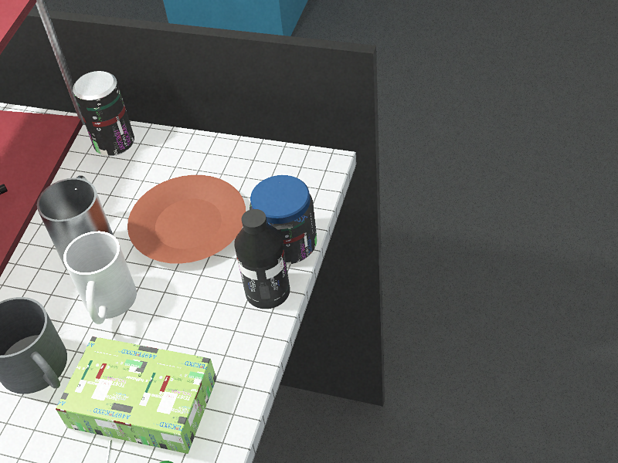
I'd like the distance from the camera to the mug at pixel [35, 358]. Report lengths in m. 1.01 metres
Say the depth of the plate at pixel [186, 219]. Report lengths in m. 1.23 metres
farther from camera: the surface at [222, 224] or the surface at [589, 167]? the surface at [589, 167]
